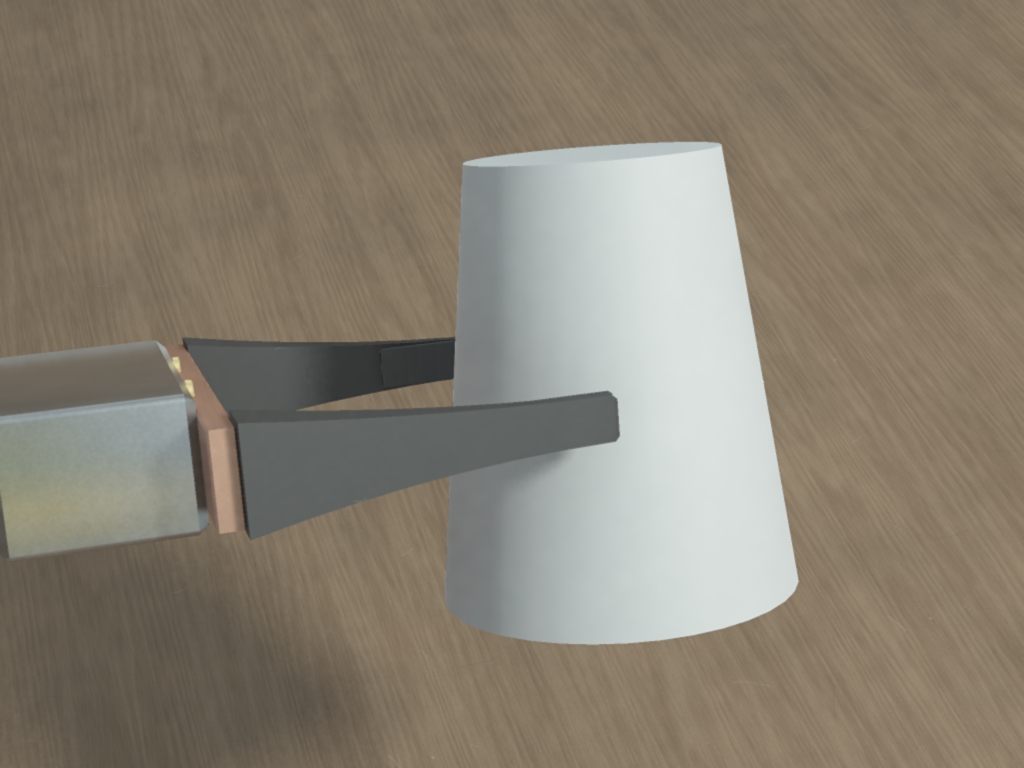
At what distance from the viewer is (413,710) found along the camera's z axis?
592mm

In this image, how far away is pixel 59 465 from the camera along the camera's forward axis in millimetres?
343

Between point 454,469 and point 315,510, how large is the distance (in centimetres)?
3.1

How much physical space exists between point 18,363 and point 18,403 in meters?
0.055

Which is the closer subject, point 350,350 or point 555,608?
point 555,608

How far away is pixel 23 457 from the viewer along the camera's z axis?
34.1cm

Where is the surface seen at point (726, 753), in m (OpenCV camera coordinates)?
(0.073, 0.125, 0.577)

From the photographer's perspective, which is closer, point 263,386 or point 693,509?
point 693,509

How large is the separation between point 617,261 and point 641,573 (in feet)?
0.229

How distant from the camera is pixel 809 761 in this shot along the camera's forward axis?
1.884 feet

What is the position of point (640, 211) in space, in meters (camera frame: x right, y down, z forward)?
(0.028, -0.038, 0.377)

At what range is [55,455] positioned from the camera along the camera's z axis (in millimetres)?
342

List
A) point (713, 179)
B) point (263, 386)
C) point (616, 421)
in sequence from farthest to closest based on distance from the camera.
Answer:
point (263, 386), point (713, 179), point (616, 421)

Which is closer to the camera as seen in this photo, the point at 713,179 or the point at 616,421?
the point at 616,421

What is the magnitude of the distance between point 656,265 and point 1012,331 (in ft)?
1.309

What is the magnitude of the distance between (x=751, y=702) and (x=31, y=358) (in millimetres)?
294

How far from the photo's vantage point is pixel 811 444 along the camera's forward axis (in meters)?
0.685

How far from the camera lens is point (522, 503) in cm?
38.8

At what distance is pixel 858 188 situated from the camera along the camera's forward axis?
0.810 meters

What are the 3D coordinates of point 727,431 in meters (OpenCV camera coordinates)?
(0.049, 0.011, 0.389)

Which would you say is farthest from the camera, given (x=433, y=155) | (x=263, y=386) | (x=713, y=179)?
(x=433, y=155)

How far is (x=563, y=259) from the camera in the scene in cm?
37.8

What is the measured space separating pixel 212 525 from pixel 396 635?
91mm
